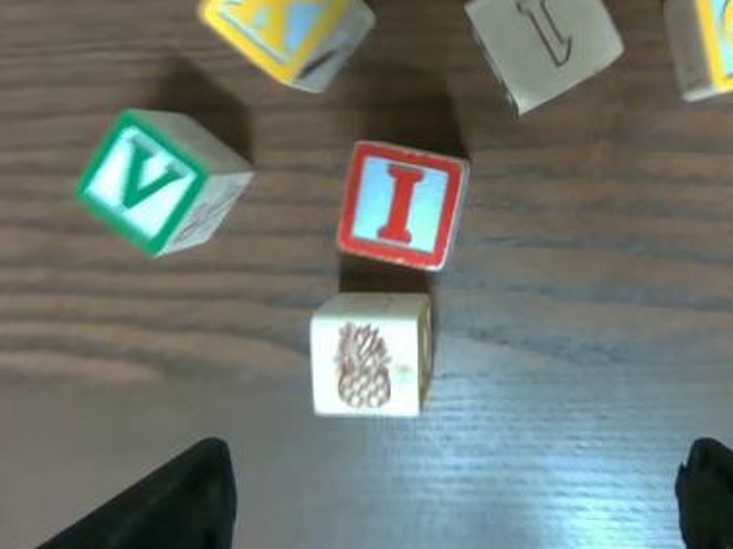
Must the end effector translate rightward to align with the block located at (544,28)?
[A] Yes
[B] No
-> [A] Yes
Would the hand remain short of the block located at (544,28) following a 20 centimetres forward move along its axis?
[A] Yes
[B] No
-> [B] No
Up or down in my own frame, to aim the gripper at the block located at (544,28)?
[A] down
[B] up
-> [B] up
